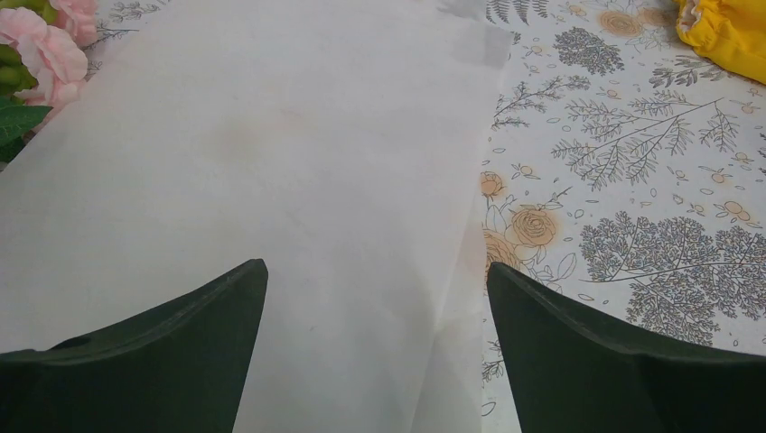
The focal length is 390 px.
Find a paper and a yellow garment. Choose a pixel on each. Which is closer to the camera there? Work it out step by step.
Paper: pixel (266, 139), depth ~ 26.8 cm
Yellow garment: pixel (722, 24), depth ~ 32.6 cm
Comparison: 26.8 < 32.6
Closer to the camera: paper
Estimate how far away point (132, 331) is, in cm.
8.0
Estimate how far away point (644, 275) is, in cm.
22.9
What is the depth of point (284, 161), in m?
0.259
